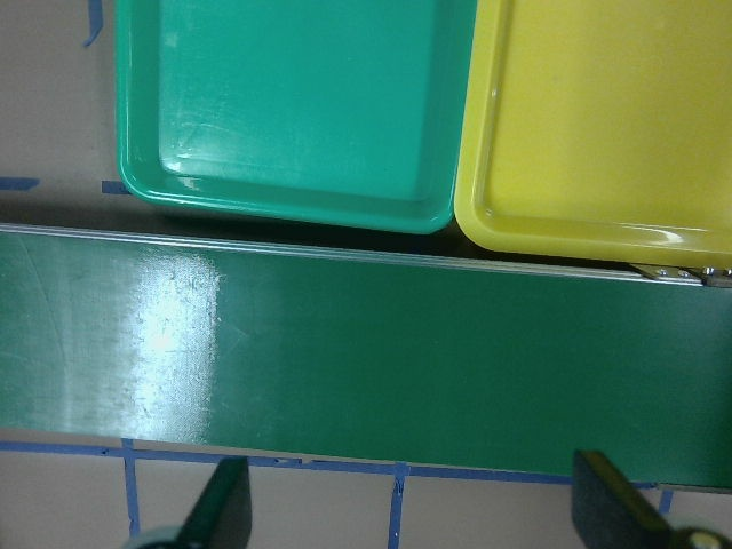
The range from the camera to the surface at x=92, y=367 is 37.7 cm.
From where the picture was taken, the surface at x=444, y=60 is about 38.0 cm away.
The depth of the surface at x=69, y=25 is 38.6 cm.
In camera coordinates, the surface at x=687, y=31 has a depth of 36.9 cm.
